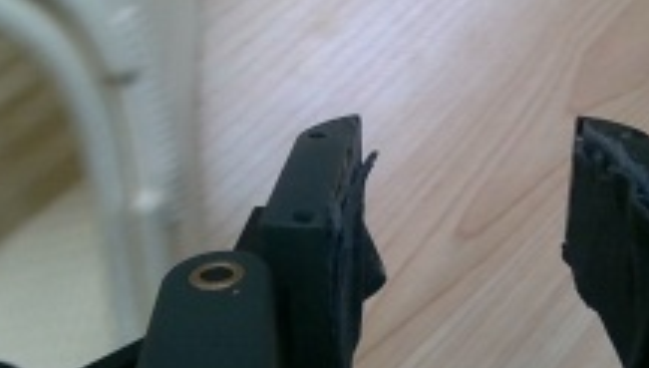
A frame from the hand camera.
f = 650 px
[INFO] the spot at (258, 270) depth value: 77 mm.
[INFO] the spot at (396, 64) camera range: 208 mm.
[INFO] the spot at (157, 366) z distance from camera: 64 mm.
